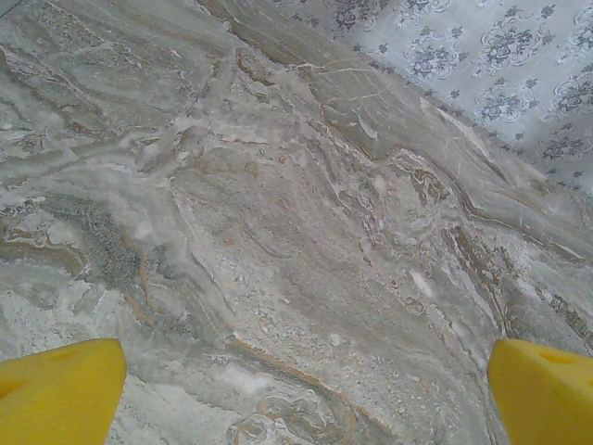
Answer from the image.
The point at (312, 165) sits 37 cm from the camera.
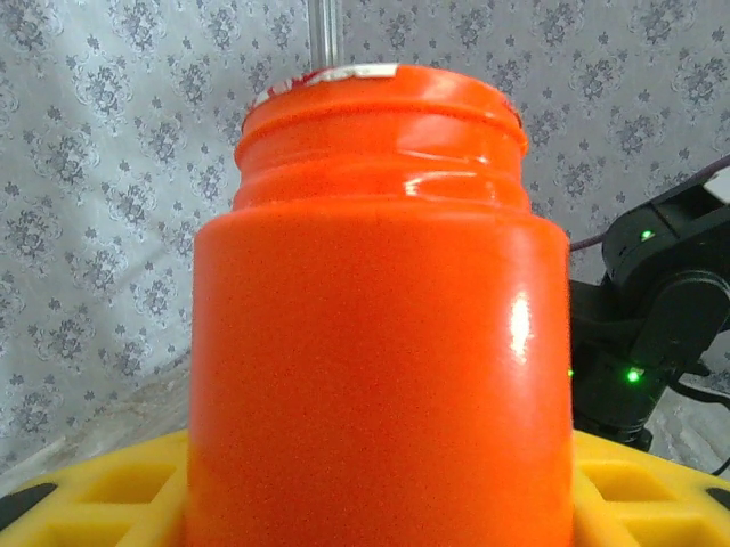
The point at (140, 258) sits 57 cm from the camera.
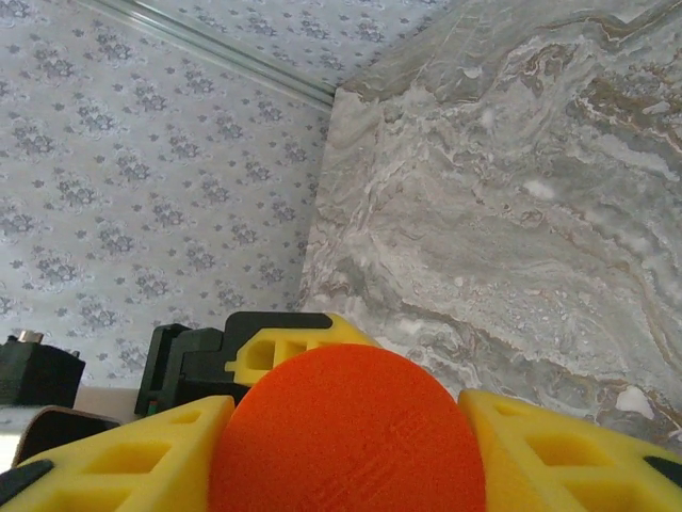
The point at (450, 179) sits 46 cm from the camera.
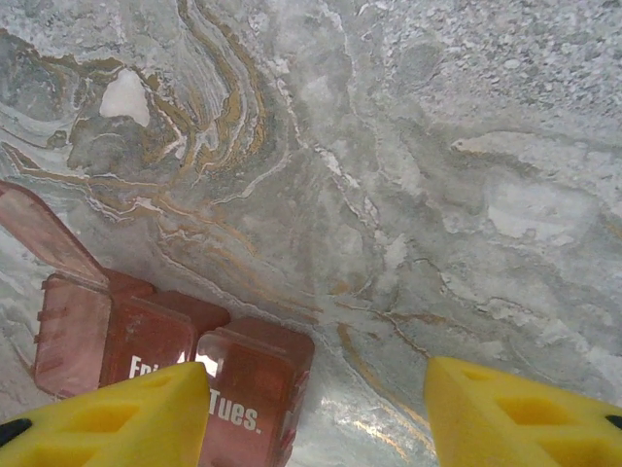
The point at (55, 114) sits 14 cm from the camera.
